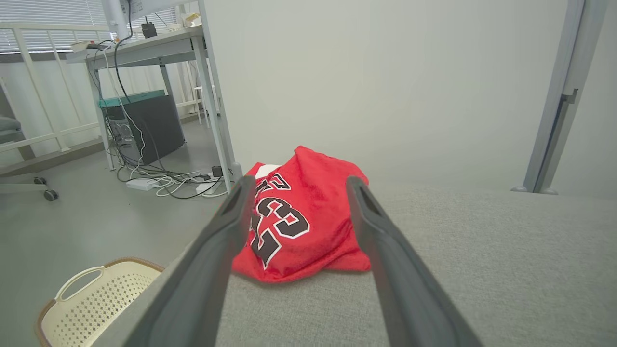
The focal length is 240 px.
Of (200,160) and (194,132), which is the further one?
(194,132)

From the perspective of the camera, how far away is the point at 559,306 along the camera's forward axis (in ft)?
0.65

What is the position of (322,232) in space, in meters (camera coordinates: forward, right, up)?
(0.267, 0.018, -0.071)

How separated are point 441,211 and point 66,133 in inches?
120.62

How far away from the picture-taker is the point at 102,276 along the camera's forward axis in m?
0.64

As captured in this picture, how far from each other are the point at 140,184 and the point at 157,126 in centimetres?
50.5

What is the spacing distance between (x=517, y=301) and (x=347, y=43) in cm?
65.6

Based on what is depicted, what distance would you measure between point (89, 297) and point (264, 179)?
2.156 ft

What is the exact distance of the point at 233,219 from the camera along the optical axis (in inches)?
3.05

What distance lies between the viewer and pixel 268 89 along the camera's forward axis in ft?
2.63

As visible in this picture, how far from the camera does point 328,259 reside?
257 millimetres

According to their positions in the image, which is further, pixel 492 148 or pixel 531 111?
pixel 492 148

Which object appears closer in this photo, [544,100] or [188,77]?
[544,100]

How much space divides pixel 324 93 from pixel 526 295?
65.2cm

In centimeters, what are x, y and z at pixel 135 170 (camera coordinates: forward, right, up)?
(173.5, -127.3, -1.0)

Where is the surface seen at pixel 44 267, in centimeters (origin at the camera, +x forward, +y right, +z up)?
(93.3, -110.8, -41.6)

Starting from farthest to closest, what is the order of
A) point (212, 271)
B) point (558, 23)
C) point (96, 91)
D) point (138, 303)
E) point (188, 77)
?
1. point (188, 77)
2. point (96, 91)
3. point (558, 23)
4. point (138, 303)
5. point (212, 271)

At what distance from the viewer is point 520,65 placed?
52.8cm

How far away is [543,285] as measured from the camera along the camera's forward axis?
0.22 m

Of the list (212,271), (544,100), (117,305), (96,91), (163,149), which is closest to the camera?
(212,271)

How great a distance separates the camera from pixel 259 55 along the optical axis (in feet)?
2.50

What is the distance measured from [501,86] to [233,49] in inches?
30.94

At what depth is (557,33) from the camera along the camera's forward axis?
479 mm
